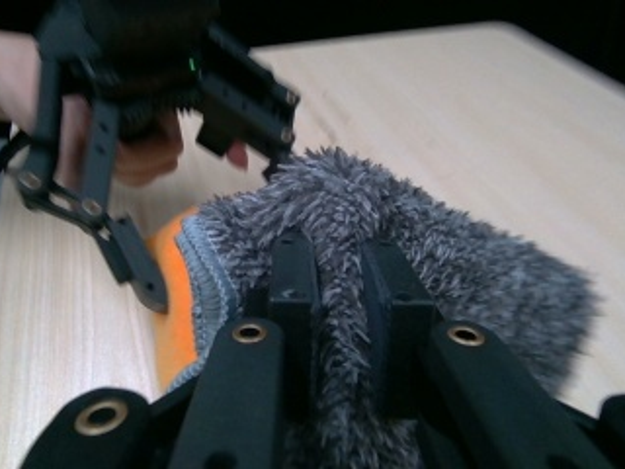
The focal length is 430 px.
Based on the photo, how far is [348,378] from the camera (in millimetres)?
82

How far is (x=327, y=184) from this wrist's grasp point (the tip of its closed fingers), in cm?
2.5

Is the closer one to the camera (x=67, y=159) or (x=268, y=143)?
(x=67, y=159)

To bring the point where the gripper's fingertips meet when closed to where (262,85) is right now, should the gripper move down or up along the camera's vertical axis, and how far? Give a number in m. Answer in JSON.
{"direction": "up", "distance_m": 0.078}

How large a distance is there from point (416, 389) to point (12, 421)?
0.208 metres

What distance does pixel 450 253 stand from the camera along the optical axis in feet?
0.331

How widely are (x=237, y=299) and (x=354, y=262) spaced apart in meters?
0.028

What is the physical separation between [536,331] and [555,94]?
45.6cm

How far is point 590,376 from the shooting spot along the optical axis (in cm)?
23.2

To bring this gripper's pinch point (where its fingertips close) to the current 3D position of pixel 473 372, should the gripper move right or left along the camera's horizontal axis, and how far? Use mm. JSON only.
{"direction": "right", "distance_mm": 20}

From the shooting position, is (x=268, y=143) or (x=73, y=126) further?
(x=268, y=143)

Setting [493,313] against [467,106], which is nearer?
[493,313]

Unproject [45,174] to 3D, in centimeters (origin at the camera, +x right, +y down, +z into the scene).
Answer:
(-9.9, -2.2, 15.2)

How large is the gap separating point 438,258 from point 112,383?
0.183 m

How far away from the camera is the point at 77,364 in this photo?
8.43 inches

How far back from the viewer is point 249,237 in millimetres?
101

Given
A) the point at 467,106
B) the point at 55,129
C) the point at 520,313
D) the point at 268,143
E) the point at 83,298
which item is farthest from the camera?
the point at 467,106

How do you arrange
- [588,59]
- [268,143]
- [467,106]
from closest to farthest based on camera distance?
[268,143]
[467,106]
[588,59]

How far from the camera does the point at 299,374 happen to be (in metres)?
0.075

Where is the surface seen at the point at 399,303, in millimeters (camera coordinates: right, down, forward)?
(15, 12, 73)

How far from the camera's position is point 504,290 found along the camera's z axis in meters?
0.097

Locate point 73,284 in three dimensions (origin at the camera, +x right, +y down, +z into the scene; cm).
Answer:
(-14.5, 3.0, 24.9)

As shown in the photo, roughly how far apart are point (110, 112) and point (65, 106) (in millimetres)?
22

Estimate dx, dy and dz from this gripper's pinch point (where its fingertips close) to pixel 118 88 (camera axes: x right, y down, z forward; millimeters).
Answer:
(-82, -66, 56)

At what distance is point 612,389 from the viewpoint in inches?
8.97

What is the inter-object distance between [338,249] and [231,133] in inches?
4.73

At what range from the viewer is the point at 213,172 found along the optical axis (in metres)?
0.333
